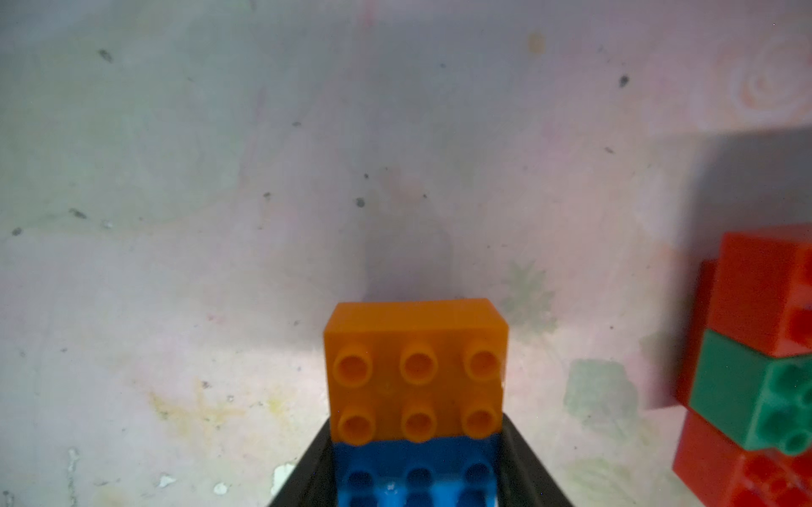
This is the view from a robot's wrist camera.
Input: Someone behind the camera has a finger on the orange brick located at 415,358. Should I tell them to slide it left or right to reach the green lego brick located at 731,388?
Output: Right
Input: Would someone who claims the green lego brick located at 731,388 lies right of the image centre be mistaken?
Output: No
